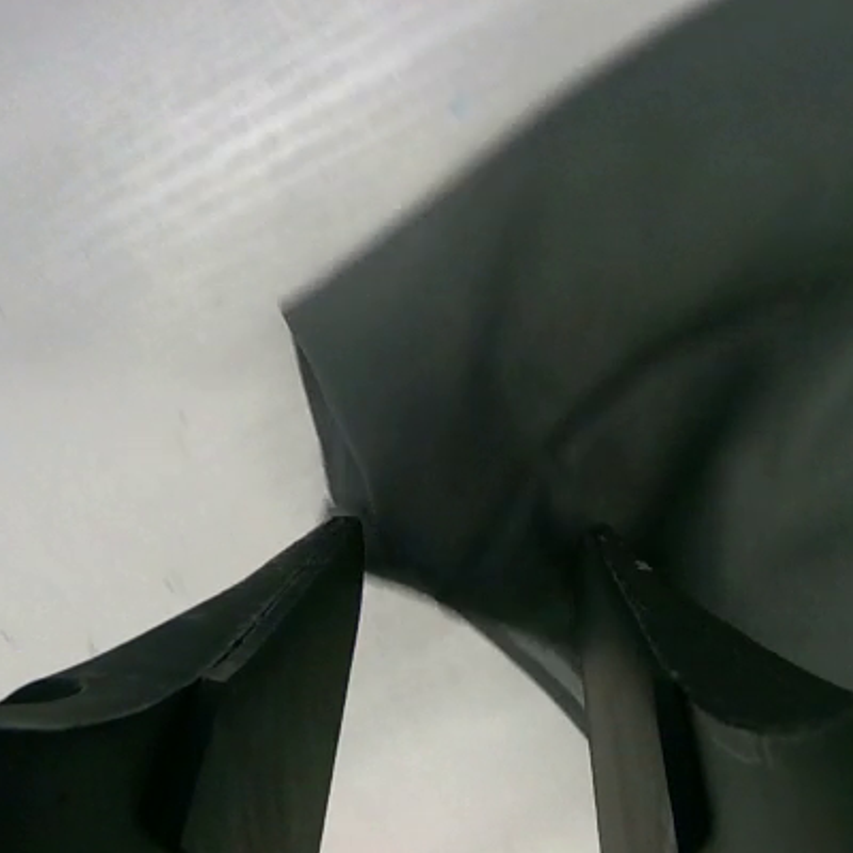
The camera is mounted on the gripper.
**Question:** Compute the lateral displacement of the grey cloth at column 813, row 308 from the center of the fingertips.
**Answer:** The lateral move that lines the hand up with the grey cloth is 6.7 cm to the right.

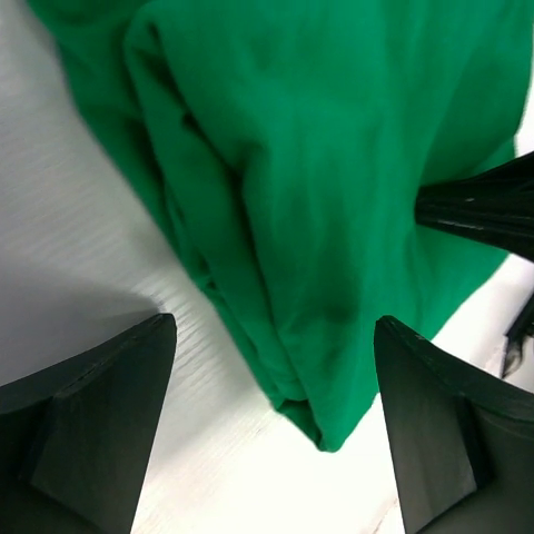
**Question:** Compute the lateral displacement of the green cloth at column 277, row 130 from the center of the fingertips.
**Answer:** The lateral move that lines the hand up with the green cloth is 0.3 cm to the right.

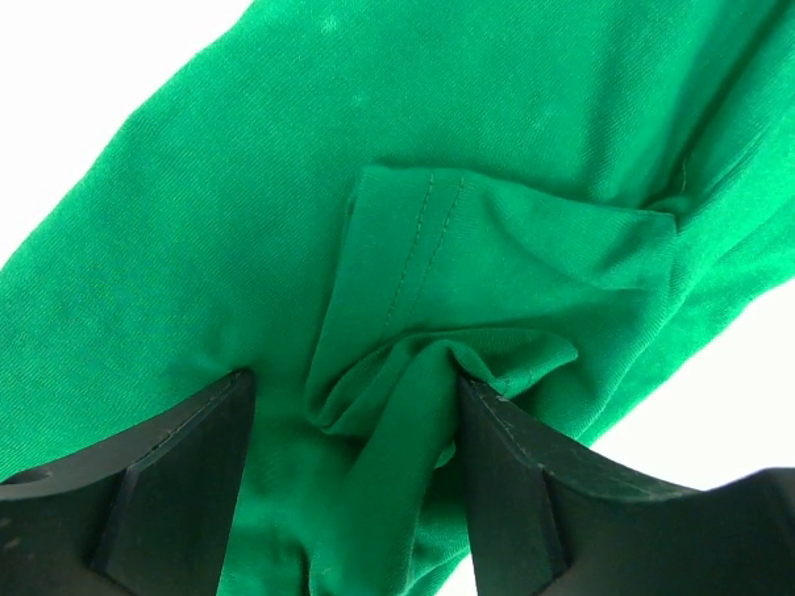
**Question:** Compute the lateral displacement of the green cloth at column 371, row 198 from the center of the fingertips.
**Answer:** The lateral move that lines the hand up with the green cloth is 0.6 cm to the right.

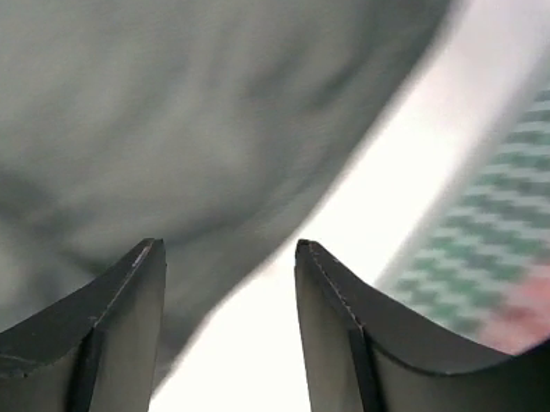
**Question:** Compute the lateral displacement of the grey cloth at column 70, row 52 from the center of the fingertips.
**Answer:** The lateral move that lines the hand up with the grey cloth is 5.0 cm to the left.

